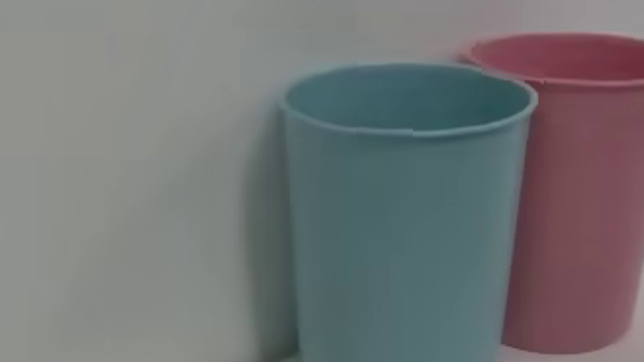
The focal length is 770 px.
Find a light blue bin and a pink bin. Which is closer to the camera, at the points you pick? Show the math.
Light blue bin: at (404, 214), depth ≈ 45.5 cm
Pink bin: at (599, 135), depth ≈ 53.0 cm
Compare the depths: 45.5 < 53.0
Closer to the camera: light blue bin
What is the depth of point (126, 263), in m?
0.515
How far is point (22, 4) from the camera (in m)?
0.421
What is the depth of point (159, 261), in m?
0.531
